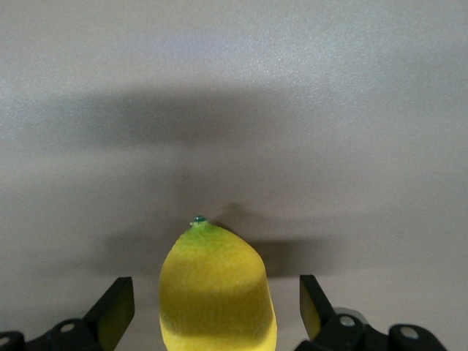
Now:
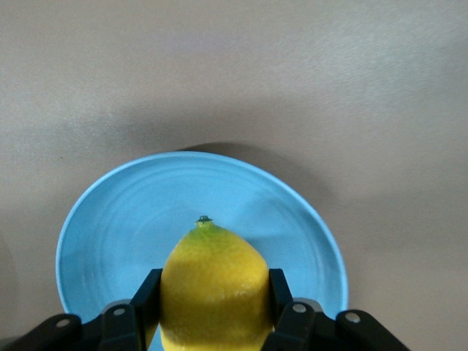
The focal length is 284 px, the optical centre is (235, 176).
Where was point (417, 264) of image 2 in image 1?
[10, 299]
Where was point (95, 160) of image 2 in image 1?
out of view
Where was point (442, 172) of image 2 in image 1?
[1, 210]
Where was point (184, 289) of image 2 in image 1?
moved
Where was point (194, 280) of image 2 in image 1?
moved
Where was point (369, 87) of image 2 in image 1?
out of view
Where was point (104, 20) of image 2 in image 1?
out of view
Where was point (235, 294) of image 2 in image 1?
moved
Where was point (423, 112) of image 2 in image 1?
out of view
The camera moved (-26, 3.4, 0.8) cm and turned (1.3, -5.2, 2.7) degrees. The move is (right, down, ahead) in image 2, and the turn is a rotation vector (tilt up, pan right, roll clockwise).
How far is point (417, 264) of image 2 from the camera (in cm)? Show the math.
Match in image 1: (10, 299)
Lens distortion: small
With the camera's turn undone = (10, 299) rotated by (-1.3, 5.2, -2.7) degrees = (53, 308)
Disparity in x = 53 - 417 = -364 px
Pixels from centre = 53 - 235 = -182 px
Depth = (focal length × move right - pixels from centre × move ahead) / disparity = (284 × (-26) - (-182) × 0.8) / (-364) = (-7384 - (-145.6)) / (-364) = -7238.4 / (-364) = 19.9 cm
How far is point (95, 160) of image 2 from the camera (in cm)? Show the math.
Match in image 1: out of view, so can't triangulate
Depth by eye ≈ 20.2 cm
